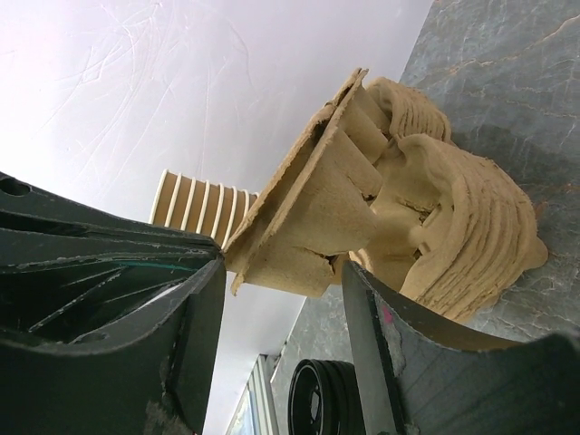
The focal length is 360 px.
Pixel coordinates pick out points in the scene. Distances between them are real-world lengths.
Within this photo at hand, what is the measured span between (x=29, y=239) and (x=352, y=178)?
0.135 meters

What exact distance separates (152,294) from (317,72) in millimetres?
427

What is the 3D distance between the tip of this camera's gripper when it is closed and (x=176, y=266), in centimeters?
4.6

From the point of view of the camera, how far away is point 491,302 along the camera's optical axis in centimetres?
24.9

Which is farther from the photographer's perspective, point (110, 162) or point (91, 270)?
point (110, 162)

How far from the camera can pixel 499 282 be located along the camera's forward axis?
0.627ft

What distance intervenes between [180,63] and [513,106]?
1.268 ft

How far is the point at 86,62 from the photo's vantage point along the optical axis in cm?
44.1

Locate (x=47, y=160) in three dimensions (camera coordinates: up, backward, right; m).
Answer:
(0.078, -0.477, -0.327)

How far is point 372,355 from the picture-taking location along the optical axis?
0.322 ft

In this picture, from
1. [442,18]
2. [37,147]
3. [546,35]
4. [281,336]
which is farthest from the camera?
[281,336]

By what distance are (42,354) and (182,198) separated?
0.299m

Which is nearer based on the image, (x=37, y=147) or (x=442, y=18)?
(x=442, y=18)

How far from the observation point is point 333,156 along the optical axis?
15.9 centimetres

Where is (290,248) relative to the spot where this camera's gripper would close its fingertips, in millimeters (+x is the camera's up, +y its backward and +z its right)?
(7, -10, 3)

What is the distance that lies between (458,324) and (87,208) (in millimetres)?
137

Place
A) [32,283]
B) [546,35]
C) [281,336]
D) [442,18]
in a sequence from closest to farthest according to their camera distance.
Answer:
[32,283] → [546,35] → [442,18] → [281,336]

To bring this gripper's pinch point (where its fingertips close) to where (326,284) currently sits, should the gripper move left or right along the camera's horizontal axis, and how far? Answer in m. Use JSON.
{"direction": "right", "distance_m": 0.021}

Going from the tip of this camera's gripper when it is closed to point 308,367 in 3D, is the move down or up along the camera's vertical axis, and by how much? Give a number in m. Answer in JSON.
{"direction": "down", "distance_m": 0.129}

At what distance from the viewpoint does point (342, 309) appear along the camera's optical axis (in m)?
0.440

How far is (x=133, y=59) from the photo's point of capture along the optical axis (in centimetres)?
45.0

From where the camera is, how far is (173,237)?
15.1 cm

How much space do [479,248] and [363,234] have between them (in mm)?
64

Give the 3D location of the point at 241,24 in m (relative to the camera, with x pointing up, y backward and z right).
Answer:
(0.251, -0.457, -0.061)

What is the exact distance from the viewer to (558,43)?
0.249m

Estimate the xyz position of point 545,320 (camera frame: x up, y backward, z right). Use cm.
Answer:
(-6.2, -21.2, 15.5)
